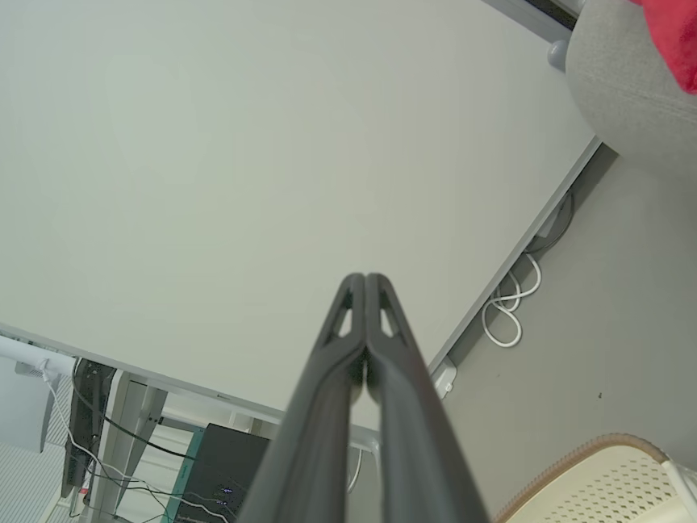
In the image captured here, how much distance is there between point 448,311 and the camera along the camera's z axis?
865mm

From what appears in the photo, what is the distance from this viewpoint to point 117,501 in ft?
4.698

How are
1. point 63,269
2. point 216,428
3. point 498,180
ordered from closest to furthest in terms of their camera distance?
point 498,180 < point 63,269 < point 216,428

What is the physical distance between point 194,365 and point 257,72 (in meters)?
0.653

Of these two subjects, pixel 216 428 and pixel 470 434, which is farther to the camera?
pixel 216 428

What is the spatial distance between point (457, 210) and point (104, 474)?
126.7cm

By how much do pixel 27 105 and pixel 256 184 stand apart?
38.2cm

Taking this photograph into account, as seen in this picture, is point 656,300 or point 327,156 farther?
point 327,156

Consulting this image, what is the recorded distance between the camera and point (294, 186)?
28.58 inches

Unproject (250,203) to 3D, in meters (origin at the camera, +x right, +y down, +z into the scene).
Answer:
(-0.181, -0.106, 0.741)

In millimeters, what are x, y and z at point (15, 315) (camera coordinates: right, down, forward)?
(-712, 115, 860)

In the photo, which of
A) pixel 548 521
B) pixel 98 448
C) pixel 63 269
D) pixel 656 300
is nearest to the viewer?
pixel 548 521

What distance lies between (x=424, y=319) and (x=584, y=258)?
0.342 metres

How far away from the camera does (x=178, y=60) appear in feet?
2.051

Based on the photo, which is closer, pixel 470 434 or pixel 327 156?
pixel 327 156

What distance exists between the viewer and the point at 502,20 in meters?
0.597

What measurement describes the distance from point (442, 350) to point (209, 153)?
642 millimetres

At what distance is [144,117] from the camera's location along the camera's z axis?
0.666 m

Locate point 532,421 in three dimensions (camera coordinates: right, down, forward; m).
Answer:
(0.326, 0.286, 0.682)

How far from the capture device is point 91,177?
0.715m

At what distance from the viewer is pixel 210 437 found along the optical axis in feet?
7.054

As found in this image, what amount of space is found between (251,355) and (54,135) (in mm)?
562

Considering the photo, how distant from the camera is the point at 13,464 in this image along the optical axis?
2.303 m
